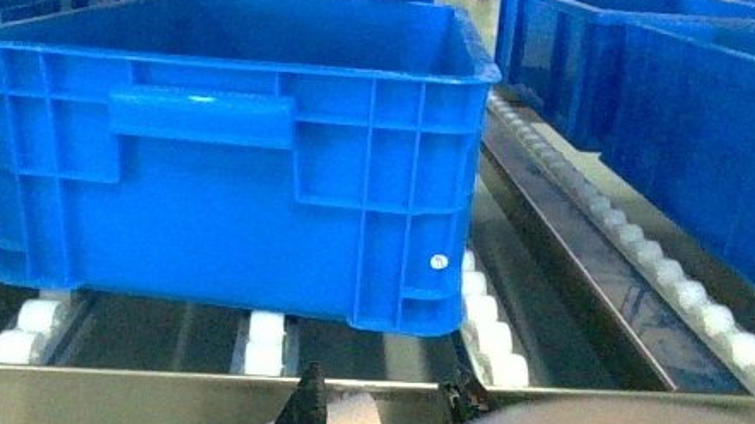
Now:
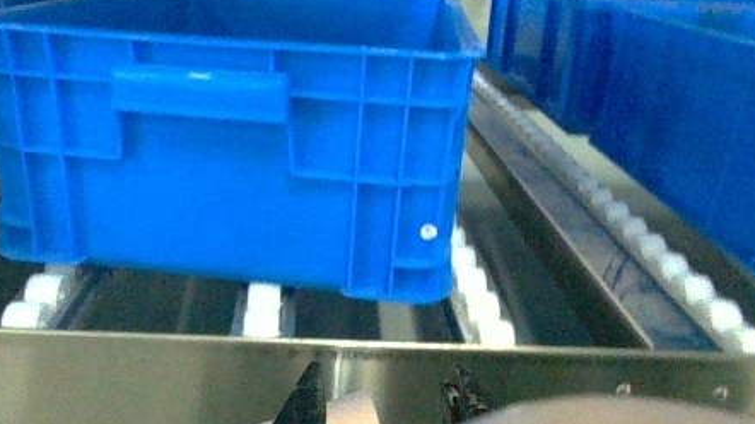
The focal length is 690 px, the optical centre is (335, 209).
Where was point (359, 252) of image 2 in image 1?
[366, 281]
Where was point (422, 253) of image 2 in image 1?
[432, 284]
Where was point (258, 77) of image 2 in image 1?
[263, 101]
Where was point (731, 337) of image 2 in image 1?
[754, 373]
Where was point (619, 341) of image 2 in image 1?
[638, 381]
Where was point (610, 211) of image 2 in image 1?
[624, 234]
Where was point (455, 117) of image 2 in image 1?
[468, 143]
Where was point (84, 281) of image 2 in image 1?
[80, 307]
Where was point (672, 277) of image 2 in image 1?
[689, 307]
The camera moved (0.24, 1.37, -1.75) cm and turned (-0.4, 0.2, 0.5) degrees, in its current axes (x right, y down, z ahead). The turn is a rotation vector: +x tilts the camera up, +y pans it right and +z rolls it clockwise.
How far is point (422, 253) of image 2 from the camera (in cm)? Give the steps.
Match in image 1: (432, 284)
Lens distortion: small
With the camera's turn undone = (432, 284) rotated by (0.4, -0.2, -0.5) degrees = (430, 278)
Shift in y = 278 - 253 = 25 px
Pixels from centre = 278 - 209 = 69 px
Depth = (focal length * move down - pixels from centre * move ahead) / shift = (690 * 1.37 - 69 * (-1.75)) / 25 = (945.3 - (-120.75)) / 25 = 1066.05 / 25 = 42.6 cm
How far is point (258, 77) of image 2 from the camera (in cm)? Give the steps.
Match in image 1: (263, 101)
Lens distortion: small
With the camera's turn undone = (263, 101) rotated by (0.4, -0.2, -0.5) degrees = (260, 97)
Shift in y = 97 - 77 = 20 px
Pixels from centre = 97 - 209 = -112 px
Depth = (focal length * move down - pixels from centre * move ahead) / shift = (690 * 1.37 - (-112) * (-1.75)) / 20 = (945.3 - 196) / 20 = 749.3 / 20 = 37.5 cm
